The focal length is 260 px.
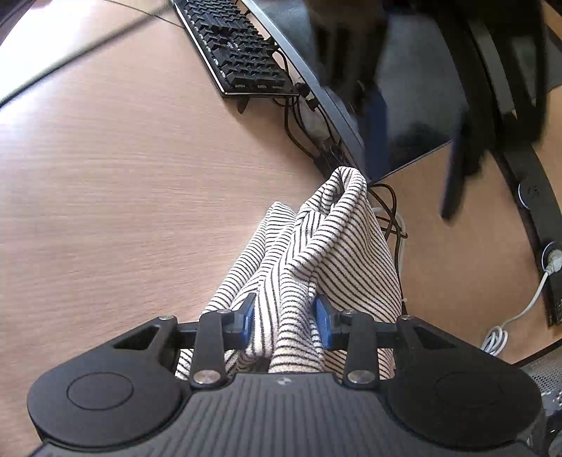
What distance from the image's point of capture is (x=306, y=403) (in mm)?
50

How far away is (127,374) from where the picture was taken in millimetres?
51

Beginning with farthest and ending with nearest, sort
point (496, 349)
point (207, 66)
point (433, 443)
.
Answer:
1. point (496, 349)
2. point (207, 66)
3. point (433, 443)

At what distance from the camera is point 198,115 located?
0.647 ft

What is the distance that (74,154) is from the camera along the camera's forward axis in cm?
10.1

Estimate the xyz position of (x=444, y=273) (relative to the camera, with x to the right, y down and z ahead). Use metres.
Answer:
(0.270, 0.050, 0.392)

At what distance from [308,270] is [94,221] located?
110 millimetres

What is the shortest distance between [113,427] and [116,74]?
0.710ft

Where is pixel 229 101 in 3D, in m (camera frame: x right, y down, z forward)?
(-0.063, -0.152, 0.246)

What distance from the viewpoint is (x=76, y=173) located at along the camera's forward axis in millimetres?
101

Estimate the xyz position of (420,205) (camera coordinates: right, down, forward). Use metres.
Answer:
(0.224, -0.064, 0.399)

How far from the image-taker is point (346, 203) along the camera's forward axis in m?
0.135

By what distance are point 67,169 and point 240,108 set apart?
202 mm

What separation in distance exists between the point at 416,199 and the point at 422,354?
1.305ft

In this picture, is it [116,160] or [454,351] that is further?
[116,160]

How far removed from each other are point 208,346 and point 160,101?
0.188 metres

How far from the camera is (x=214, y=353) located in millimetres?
67

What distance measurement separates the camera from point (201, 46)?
238 mm

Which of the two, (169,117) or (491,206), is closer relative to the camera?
(169,117)

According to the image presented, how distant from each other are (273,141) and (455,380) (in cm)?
28.5

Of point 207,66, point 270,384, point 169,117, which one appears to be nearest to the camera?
point 270,384

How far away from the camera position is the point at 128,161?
0.130 meters
